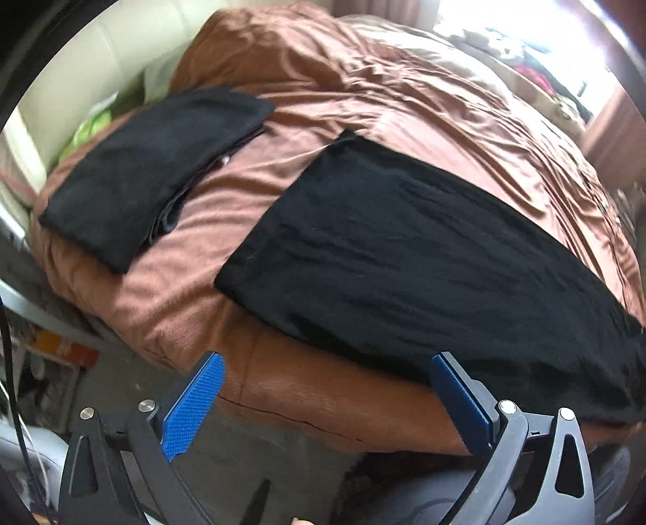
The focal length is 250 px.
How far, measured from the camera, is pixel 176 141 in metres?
0.205

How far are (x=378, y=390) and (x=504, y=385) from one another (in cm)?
10.1

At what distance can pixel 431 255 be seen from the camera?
198mm

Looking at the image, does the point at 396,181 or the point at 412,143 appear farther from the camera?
the point at 412,143

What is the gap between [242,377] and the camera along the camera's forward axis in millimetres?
153

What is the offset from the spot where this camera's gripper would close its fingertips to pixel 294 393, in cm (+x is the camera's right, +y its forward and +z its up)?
(-2.0, 2.4, -4.3)

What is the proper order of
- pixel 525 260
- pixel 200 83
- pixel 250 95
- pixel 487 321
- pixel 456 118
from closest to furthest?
pixel 487 321 < pixel 525 260 < pixel 250 95 < pixel 200 83 < pixel 456 118

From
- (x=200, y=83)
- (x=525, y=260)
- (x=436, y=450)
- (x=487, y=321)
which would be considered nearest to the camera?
(x=436, y=450)

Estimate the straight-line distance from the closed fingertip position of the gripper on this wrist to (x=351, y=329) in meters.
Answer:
0.030

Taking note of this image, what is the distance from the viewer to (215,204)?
22.2 cm

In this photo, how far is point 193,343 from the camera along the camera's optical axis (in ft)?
0.522

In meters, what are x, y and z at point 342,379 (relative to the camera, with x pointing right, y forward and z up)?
(0.012, 0.161, -0.069)

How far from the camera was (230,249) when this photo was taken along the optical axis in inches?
7.82

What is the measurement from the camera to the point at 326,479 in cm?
47.2

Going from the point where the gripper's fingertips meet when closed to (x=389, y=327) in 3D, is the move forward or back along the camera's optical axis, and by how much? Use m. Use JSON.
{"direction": "forward", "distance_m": 0.023}

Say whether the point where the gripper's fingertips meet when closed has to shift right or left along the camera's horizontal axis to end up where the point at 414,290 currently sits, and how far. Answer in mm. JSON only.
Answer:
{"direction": "right", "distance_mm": 65}

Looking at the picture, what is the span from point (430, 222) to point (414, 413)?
17.9cm

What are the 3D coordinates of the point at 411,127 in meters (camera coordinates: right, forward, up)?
(0.153, 0.359, 0.268)

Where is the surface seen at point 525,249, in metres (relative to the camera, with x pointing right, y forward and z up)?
(0.249, 0.231, 0.036)

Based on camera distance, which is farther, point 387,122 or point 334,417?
point 387,122

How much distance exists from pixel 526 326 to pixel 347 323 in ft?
0.563

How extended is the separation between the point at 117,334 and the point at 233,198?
174 mm

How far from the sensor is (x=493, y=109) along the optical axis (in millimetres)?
502

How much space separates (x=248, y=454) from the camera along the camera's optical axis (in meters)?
0.486

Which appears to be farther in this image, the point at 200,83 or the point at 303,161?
the point at 200,83

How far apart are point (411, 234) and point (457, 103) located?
48.8cm

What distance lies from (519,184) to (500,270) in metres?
0.276
